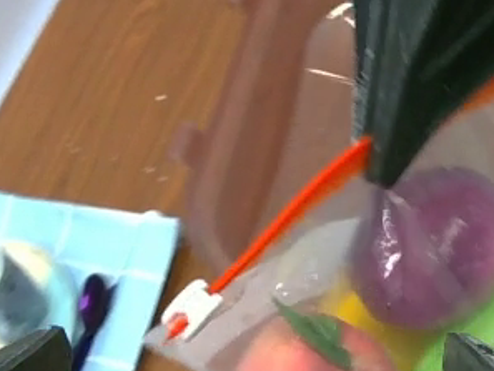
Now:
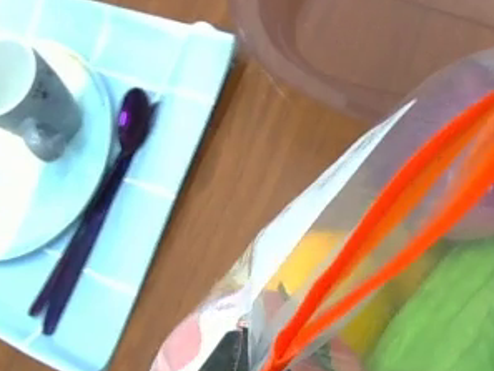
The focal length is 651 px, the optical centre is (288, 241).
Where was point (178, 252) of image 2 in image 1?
out of view
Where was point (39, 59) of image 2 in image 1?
[7, 257]
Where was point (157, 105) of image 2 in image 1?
[115, 287]
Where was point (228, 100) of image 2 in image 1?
[179, 276]
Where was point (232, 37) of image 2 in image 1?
[176, 221]
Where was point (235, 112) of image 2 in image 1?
[185, 286]
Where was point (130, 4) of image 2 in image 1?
[88, 201]
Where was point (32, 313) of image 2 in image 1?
out of view
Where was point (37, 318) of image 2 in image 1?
out of view
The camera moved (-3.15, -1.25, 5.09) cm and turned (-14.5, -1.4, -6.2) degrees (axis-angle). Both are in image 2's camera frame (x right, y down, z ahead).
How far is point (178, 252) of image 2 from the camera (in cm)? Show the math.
Same point in image 1: out of view, so can't triangulate
Depth ≈ 52.4 cm
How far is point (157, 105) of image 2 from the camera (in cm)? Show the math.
Same point in image 1: (115, 287)
Lens distortion: small
With the camera's turn undone = (115, 287) rotated by (14.5, 1.4, 6.2) degrees = (134, 103)
Disparity in x = 134 - 157 = -23 px
Pixels from centre = 134 - 288 = -154 px
Depth = (focal length × move right - pixels from centre × move ahead) / disparity = (651 × (-3.15) - (-154) × 5.09) / (-23) = (-2050.65 - (-783.86)) / (-23) = -1266.79 / (-23) = 55.1 cm
